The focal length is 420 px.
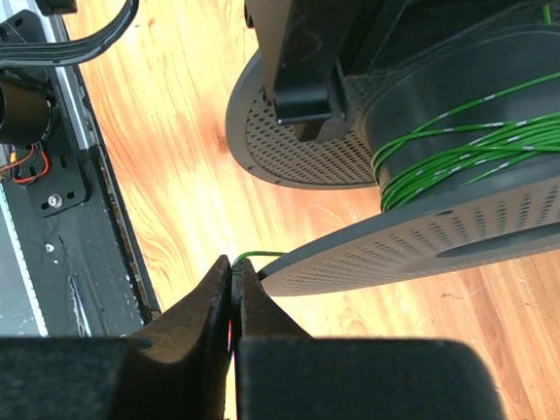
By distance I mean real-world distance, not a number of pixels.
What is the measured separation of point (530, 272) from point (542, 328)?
1.61 inches

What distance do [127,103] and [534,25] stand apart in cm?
33.5

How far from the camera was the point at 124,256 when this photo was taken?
0.40 m

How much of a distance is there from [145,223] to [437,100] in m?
0.31

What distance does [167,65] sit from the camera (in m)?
0.37

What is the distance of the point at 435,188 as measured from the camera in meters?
0.15

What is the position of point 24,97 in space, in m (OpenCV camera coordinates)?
(-0.229, -0.101, 0.358)

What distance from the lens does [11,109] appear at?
343 millimetres

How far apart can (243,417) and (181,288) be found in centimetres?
36.7

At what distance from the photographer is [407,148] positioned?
157 mm

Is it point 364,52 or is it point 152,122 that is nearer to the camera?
point 364,52

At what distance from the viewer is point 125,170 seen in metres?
0.39

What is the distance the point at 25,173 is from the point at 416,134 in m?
0.40

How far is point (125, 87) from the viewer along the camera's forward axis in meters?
0.38

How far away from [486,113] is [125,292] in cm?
35.7

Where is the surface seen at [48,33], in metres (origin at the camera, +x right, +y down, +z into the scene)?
(-0.230, -0.175, 0.397)

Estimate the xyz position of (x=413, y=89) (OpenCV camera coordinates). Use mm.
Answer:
(48, -43, 154)

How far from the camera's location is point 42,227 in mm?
416

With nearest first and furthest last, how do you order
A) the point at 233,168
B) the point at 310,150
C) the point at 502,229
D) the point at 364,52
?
1. the point at 364,52
2. the point at 502,229
3. the point at 310,150
4. the point at 233,168

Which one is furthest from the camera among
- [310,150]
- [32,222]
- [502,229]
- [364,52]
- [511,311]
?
[32,222]

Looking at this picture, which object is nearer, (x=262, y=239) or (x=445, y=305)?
(x=445, y=305)

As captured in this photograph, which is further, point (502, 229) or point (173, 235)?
point (173, 235)

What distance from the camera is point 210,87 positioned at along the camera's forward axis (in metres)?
0.36
